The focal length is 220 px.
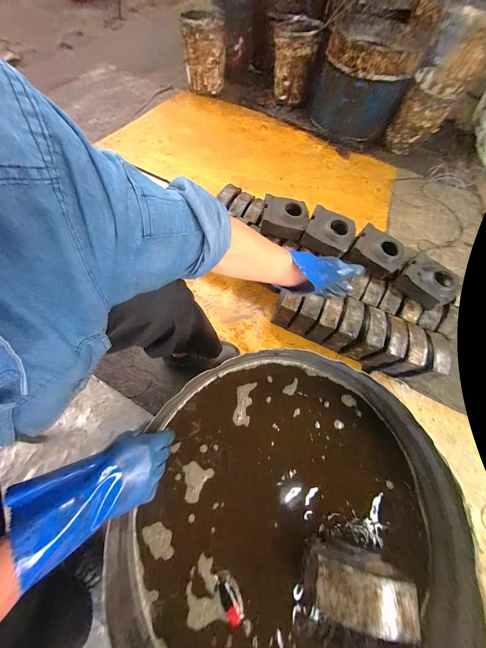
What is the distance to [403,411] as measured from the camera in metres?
0.443

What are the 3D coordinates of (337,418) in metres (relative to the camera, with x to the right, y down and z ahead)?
(0.221, 0.219, 0.517)

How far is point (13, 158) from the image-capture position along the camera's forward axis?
135 millimetres

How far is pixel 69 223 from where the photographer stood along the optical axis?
17.9 centimetres

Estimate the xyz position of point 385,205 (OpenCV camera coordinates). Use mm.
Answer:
(890, -741, 1389)

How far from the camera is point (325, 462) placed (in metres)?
0.479

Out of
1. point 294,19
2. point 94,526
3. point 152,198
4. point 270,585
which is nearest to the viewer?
point 152,198

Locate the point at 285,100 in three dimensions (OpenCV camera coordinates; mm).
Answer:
(354, -1873, 1860)

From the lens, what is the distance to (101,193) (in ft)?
0.651

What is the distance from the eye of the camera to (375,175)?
58.69 inches

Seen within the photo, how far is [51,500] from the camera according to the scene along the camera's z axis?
0.917ft

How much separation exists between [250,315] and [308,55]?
1.955m

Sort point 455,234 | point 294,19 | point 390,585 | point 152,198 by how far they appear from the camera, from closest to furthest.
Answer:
point 152,198
point 390,585
point 455,234
point 294,19

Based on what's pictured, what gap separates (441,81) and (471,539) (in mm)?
2457

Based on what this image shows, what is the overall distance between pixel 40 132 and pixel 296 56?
2325mm

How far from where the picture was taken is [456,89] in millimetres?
1475

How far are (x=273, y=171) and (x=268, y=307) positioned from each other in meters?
1.096

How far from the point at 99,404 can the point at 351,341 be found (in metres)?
0.920

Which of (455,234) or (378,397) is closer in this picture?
(378,397)

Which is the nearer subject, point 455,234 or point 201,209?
point 201,209

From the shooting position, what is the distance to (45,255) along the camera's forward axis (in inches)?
6.88

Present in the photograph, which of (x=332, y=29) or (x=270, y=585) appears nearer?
(x=270, y=585)

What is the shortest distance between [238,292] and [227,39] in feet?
7.482
